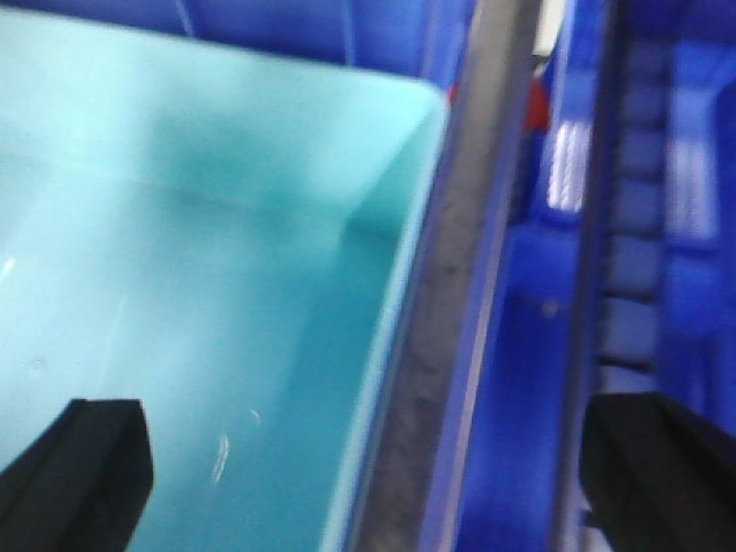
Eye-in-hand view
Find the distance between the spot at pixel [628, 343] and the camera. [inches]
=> 12.7
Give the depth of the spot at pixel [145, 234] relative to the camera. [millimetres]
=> 317
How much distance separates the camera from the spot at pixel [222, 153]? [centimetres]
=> 29.4
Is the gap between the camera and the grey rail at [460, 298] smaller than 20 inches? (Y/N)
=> Y
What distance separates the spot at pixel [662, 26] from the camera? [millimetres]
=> 422
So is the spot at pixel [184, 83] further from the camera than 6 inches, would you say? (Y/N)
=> Y
